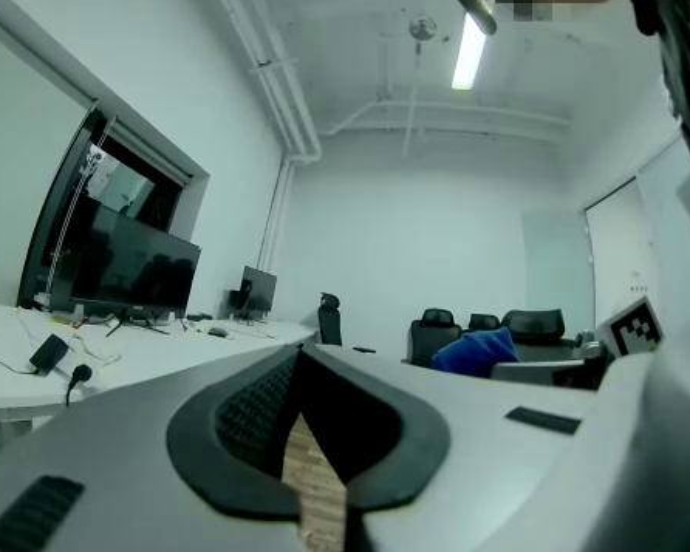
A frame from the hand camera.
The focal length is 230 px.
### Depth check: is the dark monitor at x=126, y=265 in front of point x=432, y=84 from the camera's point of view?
Yes

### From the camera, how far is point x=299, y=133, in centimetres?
219.1

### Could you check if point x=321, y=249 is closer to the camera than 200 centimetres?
No

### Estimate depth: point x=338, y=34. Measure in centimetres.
155.2

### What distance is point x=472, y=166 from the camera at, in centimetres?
273.3

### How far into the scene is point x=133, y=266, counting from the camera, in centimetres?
71.0

